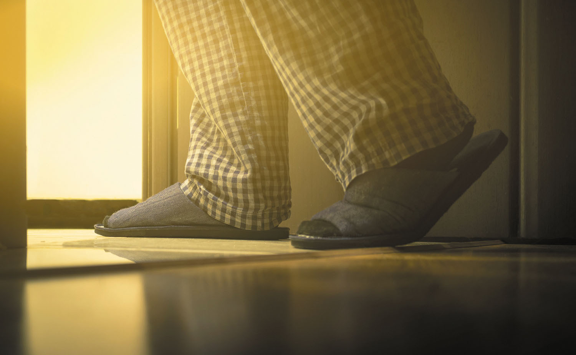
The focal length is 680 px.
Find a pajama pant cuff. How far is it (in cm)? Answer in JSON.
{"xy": [235, 212], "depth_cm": 99.7}
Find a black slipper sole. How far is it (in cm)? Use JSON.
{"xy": [461, 183], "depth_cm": 79.7}
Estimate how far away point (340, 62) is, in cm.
79.9
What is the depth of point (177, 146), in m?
1.39
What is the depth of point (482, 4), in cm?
105.5
